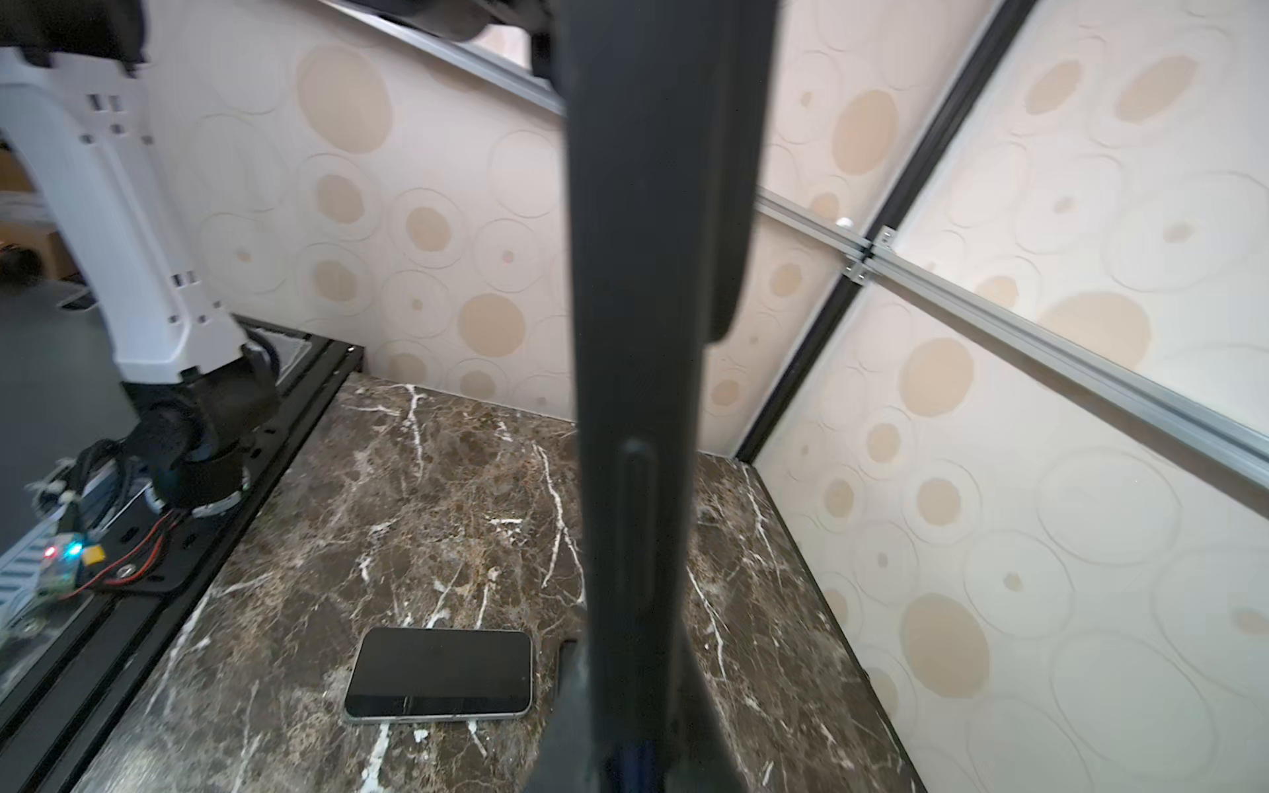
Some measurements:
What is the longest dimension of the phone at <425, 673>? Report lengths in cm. 14.7 centimeters.
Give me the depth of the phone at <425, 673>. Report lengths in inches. 15.0 inches.
